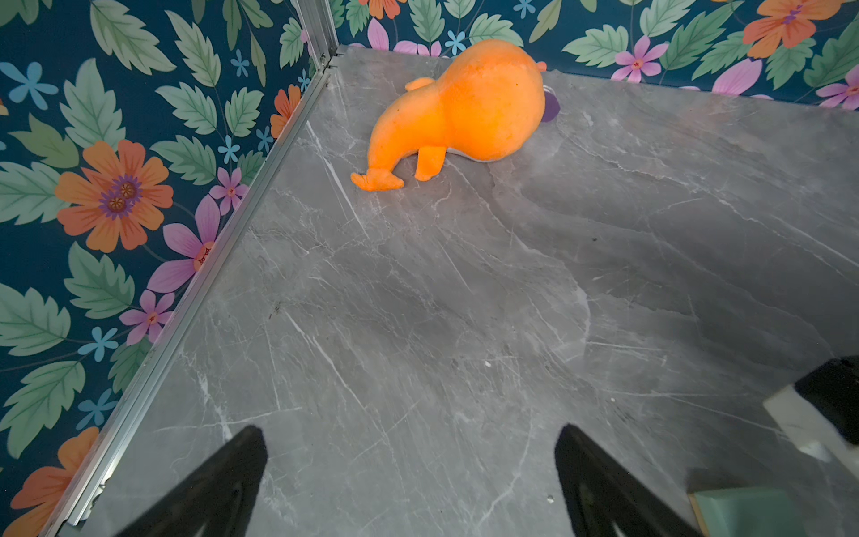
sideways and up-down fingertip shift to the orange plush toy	6 cm right, 8 cm up
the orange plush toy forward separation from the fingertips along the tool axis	28 cm
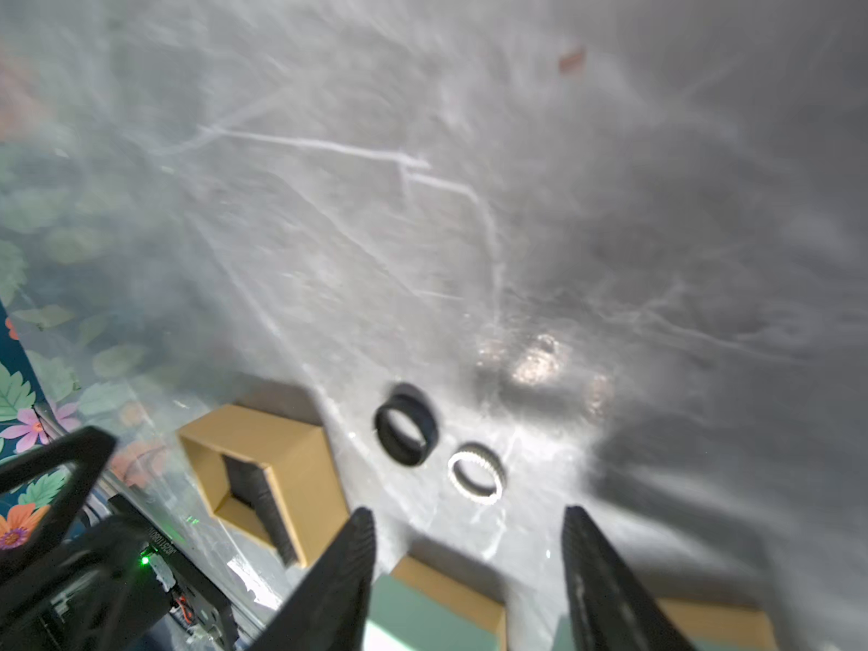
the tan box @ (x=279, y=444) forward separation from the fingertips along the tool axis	5 cm
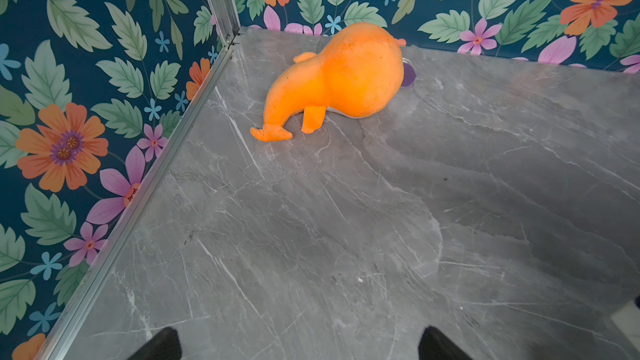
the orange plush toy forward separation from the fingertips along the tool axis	29 cm
